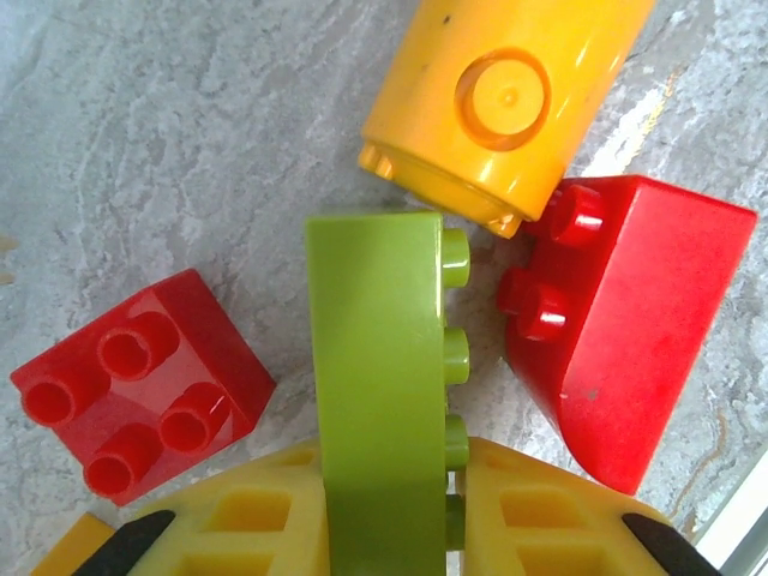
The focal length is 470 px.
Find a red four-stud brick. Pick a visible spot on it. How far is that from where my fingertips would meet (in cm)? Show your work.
Where the fingertips would meet: pixel (396, 465), depth ≈ 9.3 cm
Red four-stud brick: pixel (144, 396), depth ≈ 8.3 cm
Ahead = object depth - fingertip depth = 8.3 - 9.3 = -1.0 cm
Right of the fingertips ≈ -4.5 cm
Down from the fingertips ≈ -1.6 cm
Distance = √(ahead² + right² + down²) = √((-1.0)² + (-4.5)² + (-1.6)²) = 4.9 cm
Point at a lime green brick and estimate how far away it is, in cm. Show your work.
Location: (378, 384)
Edge pixels: (316, 397), (447, 393)
Span in the image = √((447 - 316)² + (397 - 393)²) = 131 px
True span ≈ 1.9 cm
Depth = focal length × true span / span in the image = 470 × 1.9 / 131 = 6.8 cm
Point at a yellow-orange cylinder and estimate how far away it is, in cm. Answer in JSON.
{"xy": [504, 96], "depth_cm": 6.2}
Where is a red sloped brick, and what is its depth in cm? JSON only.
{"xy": [624, 324], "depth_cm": 6.9}
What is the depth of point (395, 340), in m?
0.066
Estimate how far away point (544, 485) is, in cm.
6.9
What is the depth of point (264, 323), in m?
0.100
